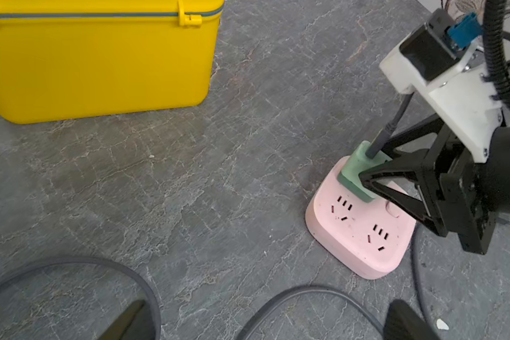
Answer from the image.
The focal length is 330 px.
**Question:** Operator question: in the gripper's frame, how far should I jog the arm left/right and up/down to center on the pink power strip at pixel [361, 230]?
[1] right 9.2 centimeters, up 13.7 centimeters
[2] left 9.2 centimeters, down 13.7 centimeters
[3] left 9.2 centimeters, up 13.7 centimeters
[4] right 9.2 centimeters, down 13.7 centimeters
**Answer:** [4]

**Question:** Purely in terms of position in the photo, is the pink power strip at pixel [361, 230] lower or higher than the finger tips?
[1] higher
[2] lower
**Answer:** [1]

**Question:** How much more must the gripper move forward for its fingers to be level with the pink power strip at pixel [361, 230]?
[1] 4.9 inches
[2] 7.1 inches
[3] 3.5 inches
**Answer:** [2]

